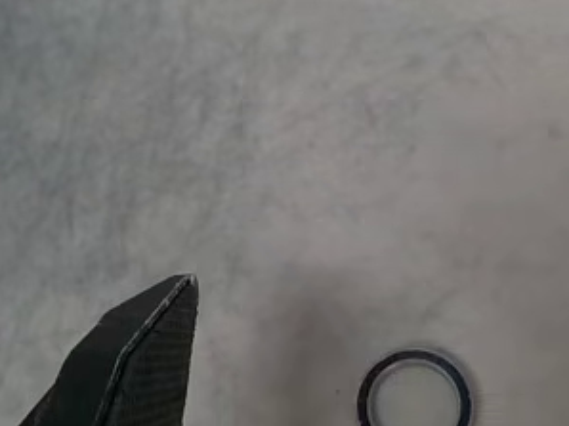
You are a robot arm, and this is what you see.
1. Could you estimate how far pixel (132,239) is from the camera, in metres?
0.151 metres
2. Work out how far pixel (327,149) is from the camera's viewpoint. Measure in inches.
6.0 inches
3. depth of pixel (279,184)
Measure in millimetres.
152 millimetres
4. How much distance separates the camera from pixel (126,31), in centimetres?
17.4 centimetres
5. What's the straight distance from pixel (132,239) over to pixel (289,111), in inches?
1.6 inches
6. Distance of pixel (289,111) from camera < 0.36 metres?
yes
